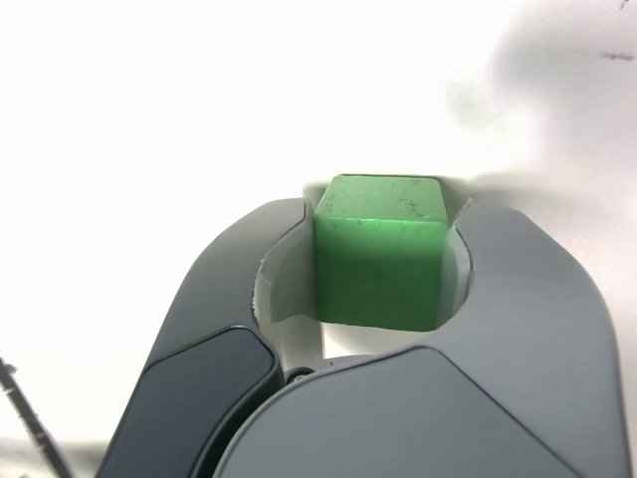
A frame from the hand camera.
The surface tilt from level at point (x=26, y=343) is 0°.
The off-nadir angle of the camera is 29°.
